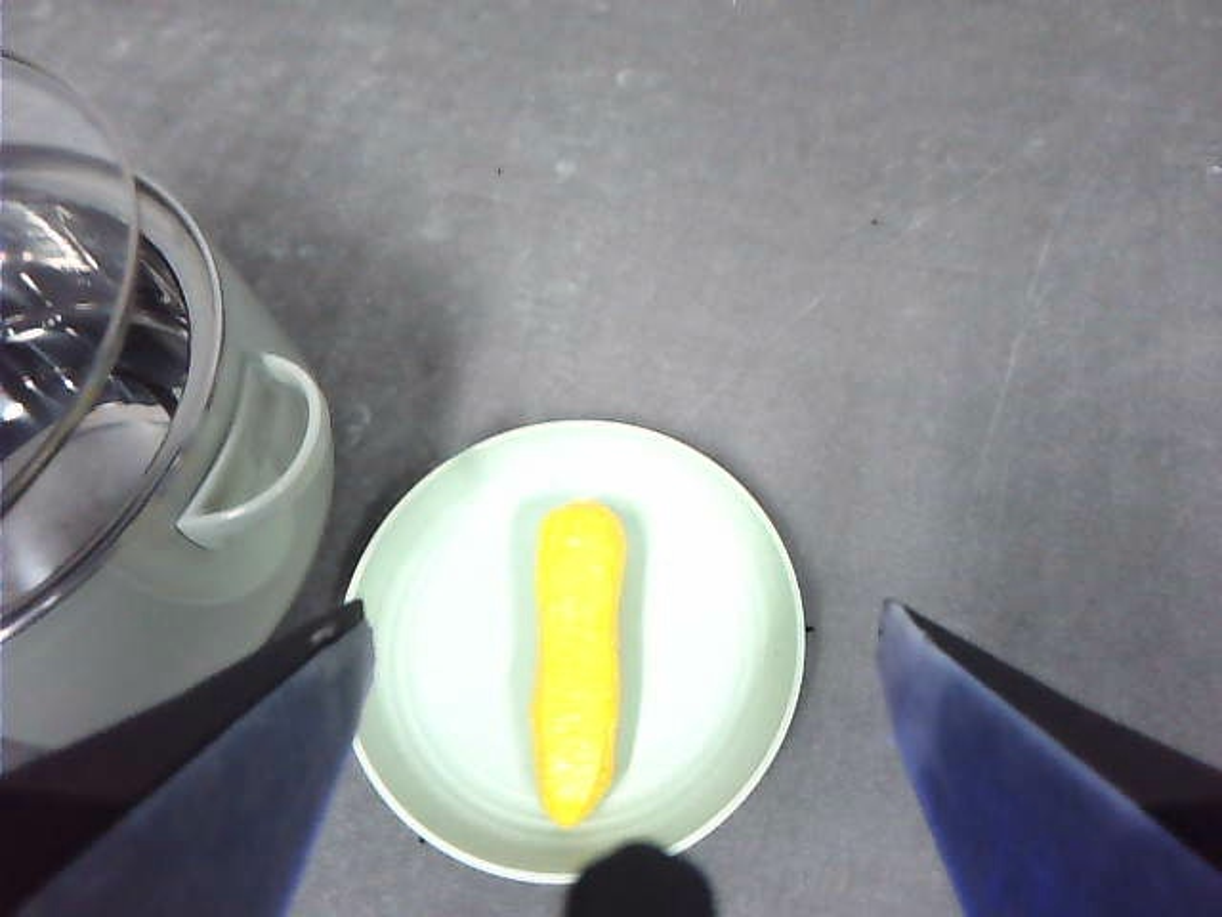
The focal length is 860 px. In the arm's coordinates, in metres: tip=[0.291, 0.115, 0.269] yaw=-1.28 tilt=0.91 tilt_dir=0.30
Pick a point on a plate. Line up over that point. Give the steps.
Plate: pixel (726, 633)
Where the gripper would land: (627, 839)
Offset right in the image ≈ 0.044 m
Offset up in the image ≈ 0.084 m
Image right, in the arm's axes = (cos(yaw), sin(yaw)) = (cos(-1.28), sin(-1.28)) = (0.287, -0.958)
Image up, in the arm's axes = (-sin(yaw), cos(yaw)) = (0.958, 0.287)
Move = offset right · image right + offset up · image up = 0.044 · (0.287, -0.958) + 0.084 · (0.958, 0.287) = (0.093, -0.018) m
Target = tip + move = (0.291, 0.115) + (0.093, -0.018) = (0.384, 0.097) m
Length of the move = √(0.093² + (-0.018)²) = 0.095 m
Lined up before the move (within 0.02 m)? 0.095 ≥ 0.02, so no
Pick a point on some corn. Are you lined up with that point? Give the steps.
Corn: pixel (577, 652)
Where the gripper would land: (627, 839)
Offset right in the image ≈ -0.020 m
Offset up in the image ≈ 0.066 m
Image right, in the arm's axes = (cos(yaw), sin(yaw)) = (cos(-1.28), sin(-1.28)) = (0.287, -0.958)
Image up, in the arm's axes = (-sin(yaw), cos(yaw)) = (0.958, 0.287)
Move = offset right · image right + offset up · image up = -0.020 · (0.287, -0.958) + 0.066 · (0.958, 0.287) = (0.057, 0.038) m
Target = tip + move = (0.291, 0.115) + (0.057, 0.038) = (0.348, 0.153) m
Length of the move = √(0.057² + 0.038²) = 0.069 m
Lined up (within 0.02 m)? 0.069 ≥ 0.02, so no
